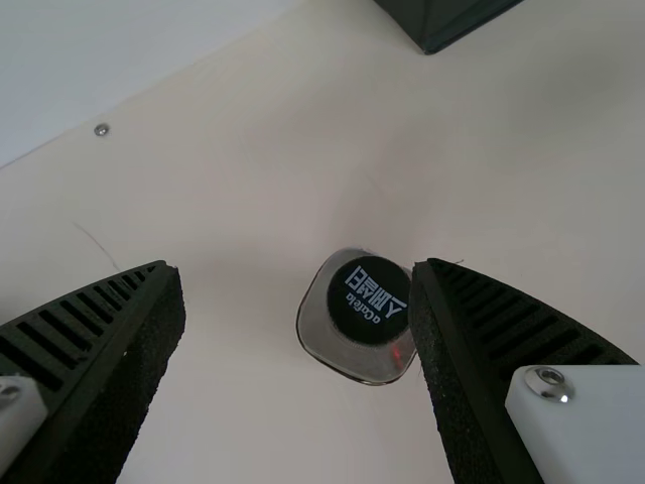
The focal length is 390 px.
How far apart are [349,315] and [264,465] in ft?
0.665

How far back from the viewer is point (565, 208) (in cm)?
34.9

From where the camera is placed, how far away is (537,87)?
15.18 inches

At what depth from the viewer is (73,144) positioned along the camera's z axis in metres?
0.386

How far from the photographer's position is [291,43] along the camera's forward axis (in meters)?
0.411

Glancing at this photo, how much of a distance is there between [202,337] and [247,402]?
0.214 feet

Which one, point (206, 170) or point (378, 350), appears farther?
point (206, 170)

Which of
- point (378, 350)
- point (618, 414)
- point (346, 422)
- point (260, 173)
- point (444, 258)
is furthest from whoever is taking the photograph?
point (260, 173)

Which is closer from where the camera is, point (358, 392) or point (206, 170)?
point (358, 392)

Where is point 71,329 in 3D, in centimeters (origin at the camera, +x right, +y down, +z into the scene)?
(-5.5, 2.0, 8.5)

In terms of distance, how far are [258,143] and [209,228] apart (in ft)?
0.310

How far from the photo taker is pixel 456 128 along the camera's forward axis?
1.232 feet

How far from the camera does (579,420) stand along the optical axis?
60 millimetres

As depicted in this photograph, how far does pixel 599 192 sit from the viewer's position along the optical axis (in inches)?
13.85

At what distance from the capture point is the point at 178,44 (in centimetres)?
38.4

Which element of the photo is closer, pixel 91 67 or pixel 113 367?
pixel 113 367

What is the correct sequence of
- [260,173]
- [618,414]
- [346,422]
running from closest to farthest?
1. [618,414]
2. [346,422]
3. [260,173]

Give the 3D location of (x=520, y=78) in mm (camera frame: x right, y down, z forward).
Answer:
(198, -157, 389)

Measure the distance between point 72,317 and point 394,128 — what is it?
1.111 ft

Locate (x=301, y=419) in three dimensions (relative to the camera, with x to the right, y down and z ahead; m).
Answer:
(-0.016, 0.144, 0.307)

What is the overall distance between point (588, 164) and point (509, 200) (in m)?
0.084

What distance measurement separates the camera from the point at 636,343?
1.029 feet

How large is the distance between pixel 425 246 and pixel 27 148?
393 mm
